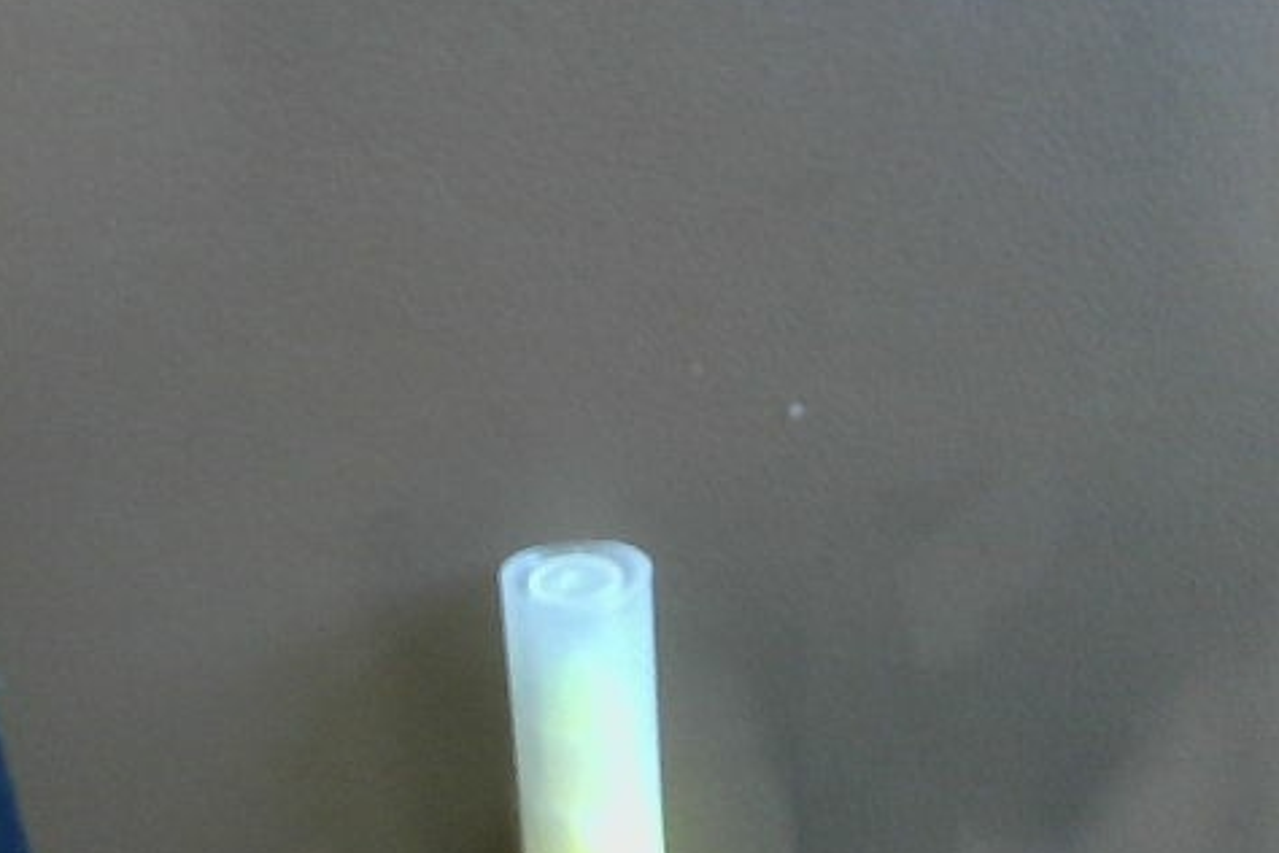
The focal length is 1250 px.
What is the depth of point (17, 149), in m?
0.123
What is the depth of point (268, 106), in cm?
12.2
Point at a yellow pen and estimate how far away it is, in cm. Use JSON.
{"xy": [576, 600], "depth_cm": 12.7}
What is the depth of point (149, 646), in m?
0.138
